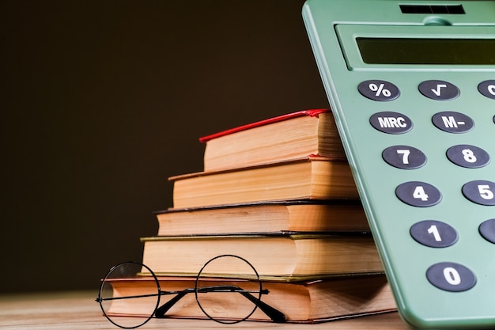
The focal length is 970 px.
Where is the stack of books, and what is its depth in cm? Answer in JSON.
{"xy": [273, 221], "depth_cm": 76.3}
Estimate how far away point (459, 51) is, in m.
0.815
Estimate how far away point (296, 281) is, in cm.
72.3
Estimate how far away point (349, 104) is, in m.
0.748
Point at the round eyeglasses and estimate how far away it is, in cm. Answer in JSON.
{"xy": [208, 290], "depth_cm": 75.4}
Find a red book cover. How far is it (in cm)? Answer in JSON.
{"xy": [264, 122], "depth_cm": 80.5}
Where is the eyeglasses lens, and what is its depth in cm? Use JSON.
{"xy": [227, 290], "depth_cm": 75.6}
